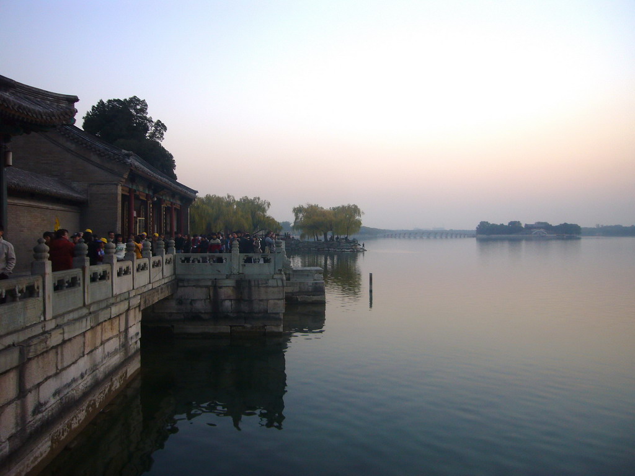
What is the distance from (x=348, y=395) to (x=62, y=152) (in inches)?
487

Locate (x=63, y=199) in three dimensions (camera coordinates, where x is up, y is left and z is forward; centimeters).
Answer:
(113, 754, 1502)

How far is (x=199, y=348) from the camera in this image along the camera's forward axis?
42.8 feet

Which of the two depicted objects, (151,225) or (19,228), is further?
(151,225)

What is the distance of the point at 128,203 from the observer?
18.1 metres

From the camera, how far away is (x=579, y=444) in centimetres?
792

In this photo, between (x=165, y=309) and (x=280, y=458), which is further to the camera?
(x=165, y=309)

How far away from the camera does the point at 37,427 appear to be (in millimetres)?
6082

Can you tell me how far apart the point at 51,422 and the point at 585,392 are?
973cm

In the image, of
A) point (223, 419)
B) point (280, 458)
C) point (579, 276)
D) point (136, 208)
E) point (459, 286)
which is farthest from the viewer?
point (579, 276)

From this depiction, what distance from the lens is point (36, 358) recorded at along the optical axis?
19.7 feet

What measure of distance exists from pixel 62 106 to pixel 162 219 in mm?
13344

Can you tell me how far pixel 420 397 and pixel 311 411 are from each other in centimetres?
223

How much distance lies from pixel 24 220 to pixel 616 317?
1970 centimetres

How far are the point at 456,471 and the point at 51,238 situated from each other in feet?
23.5

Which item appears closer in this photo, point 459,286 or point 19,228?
point 19,228

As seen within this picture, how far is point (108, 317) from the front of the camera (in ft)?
27.5

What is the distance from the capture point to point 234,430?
8.41 metres

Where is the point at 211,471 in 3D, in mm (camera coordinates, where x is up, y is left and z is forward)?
(-3217, 1461, 6953)

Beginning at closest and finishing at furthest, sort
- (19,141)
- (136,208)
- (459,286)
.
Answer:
(19,141), (136,208), (459,286)

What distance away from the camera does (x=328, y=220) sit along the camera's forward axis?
72250mm

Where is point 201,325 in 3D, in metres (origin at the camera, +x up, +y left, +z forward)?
(-2.35, 3.11, 13.52)

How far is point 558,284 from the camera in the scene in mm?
29766
